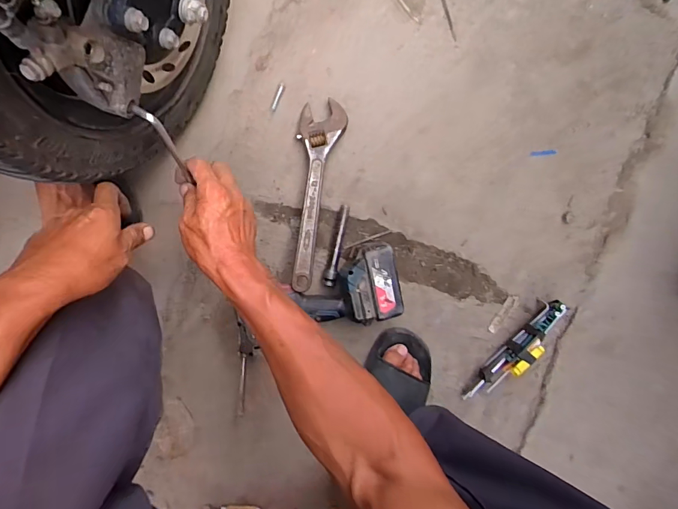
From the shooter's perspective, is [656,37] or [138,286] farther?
[656,37]

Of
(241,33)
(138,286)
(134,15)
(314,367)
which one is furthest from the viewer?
(241,33)

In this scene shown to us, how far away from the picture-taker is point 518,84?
0.65m

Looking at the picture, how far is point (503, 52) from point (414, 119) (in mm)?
173

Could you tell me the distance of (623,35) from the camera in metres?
0.65

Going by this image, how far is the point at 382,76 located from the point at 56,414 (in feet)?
1.94

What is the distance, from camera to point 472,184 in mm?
670

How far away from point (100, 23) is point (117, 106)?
6.6cm

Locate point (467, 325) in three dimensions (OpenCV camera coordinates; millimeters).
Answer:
(218, 121, 700)

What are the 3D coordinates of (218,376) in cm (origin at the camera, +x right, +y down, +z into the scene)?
(-19.5, 19.7, 66.5)

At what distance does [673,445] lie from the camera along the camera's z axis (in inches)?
29.10

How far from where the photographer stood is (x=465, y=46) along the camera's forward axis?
2.109 ft

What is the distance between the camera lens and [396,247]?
2.227ft

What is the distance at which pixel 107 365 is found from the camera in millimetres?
404

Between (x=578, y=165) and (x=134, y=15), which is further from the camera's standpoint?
(x=578, y=165)

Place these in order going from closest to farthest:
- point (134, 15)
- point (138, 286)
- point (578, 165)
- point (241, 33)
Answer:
point (134, 15) → point (138, 286) → point (241, 33) → point (578, 165)

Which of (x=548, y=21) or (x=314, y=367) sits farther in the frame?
(x=548, y=21)

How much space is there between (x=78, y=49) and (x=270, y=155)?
0.34 m

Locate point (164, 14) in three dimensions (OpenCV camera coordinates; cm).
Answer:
(-15.7, -21.5, 36.8)

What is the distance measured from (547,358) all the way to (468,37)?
54.0cm

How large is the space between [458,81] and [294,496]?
0.72 m

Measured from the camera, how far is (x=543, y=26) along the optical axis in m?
0.65

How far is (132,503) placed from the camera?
1.093 ft
